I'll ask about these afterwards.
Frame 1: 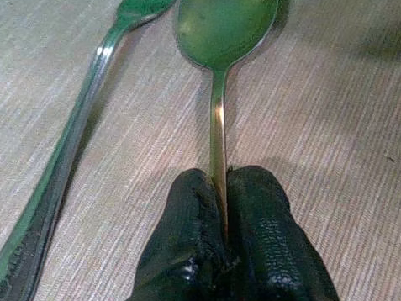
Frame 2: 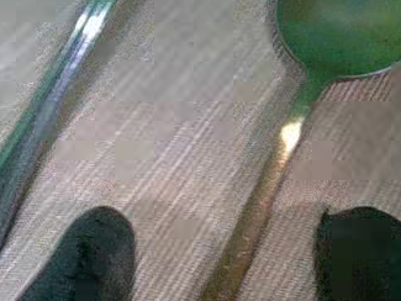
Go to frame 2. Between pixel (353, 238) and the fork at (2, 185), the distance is 74 millimetres.
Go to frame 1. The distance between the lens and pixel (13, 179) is 117 millimetres.
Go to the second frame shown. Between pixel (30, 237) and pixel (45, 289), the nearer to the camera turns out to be pixel (45, 289).
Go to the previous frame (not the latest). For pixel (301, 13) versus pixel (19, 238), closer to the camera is pixel (19, 238).
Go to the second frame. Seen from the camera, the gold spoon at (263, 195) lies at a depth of 104 millimetres.
